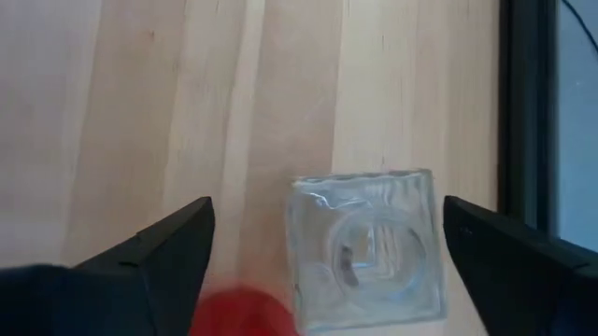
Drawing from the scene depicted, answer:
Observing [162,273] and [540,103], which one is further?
[540,103]

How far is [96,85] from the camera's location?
0.180 metres

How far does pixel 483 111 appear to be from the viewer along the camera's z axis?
0.185m

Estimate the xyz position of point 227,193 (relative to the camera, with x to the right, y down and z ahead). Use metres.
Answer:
(-0.040, 0.016, 0.175)

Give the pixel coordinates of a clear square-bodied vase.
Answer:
[363,248]

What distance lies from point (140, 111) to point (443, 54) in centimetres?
18.7

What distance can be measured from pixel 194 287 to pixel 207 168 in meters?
0.096

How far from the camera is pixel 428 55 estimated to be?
188 mm

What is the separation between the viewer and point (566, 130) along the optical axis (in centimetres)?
19.3

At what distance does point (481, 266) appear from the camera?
84 millimetres

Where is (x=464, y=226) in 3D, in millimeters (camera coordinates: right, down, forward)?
(50, 18, 90)

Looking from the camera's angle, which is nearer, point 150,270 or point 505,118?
point 150,270

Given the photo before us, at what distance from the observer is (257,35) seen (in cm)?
18.6

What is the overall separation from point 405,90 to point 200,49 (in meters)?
0.128

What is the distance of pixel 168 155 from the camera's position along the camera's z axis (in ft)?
0.578

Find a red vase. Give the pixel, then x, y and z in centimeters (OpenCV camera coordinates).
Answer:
(238, 313), at (-3.1, 7.8, 16.0)

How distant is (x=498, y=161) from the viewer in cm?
18.2

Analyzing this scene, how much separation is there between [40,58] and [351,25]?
0.189 m
